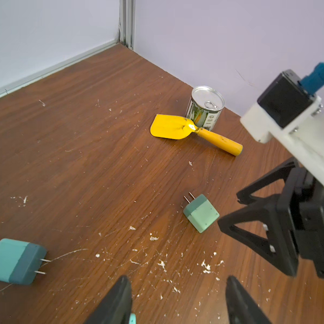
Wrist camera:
Compute the x-y correction (tool frame, no approach) needed to point the gripper at the tin can @ (x=205, y=108). Answer in cm. Answer: 6.3 to the right and 3.6 up
Are you pointing at the yellow trowel @ (x=192, y=128) closely enough that the miss is under 5 centimetres? Answer: yes
How far left or right of the fingertips is the teal-blue plug @ (x=13, y=260) (cm)? Answer: 18.4 to the left
Forward distance along the approach axis, fingertips to the tin can @ (x=205, y=108) (cm)? Answer: 32.4
remaining TCP advance to the teal-blue plug @ (x=13, y=260) (cm)? Answer: 8.2
Quick check: fingertips to the yellow trowel @ (x=192, y=128), along the approach axis, how far (cm)? Answer: 31.8
